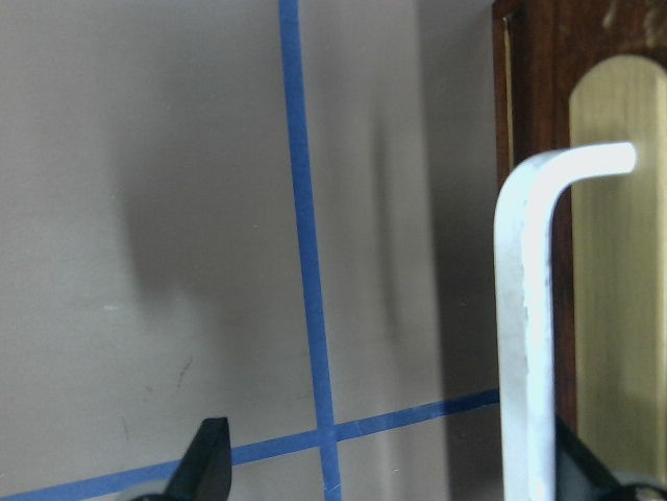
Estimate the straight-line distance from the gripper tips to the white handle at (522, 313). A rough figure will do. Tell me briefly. The white handle at (522, 313) is 6 centimeters away.
